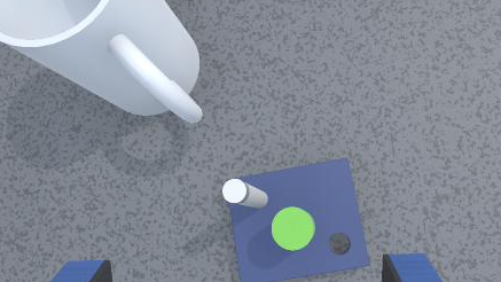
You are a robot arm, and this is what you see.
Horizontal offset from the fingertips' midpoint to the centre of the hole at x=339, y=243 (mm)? 35
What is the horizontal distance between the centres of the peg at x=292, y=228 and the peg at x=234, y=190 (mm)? 26
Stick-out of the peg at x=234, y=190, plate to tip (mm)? 67
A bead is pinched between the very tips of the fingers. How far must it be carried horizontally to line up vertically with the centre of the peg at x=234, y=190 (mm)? 35
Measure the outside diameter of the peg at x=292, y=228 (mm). 20
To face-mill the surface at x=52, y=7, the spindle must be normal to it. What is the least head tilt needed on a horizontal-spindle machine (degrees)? 0
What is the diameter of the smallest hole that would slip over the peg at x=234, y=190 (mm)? 10
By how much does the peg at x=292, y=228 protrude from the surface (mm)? 36
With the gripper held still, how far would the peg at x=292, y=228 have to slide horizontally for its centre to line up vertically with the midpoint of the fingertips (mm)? 21
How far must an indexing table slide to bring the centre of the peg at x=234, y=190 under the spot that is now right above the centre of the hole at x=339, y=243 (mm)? 50
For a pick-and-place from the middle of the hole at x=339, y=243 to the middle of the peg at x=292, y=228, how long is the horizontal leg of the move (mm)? 24
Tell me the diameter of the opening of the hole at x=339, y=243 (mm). 12
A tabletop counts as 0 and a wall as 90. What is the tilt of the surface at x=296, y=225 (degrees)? 0
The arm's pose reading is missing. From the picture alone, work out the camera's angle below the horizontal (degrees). 76
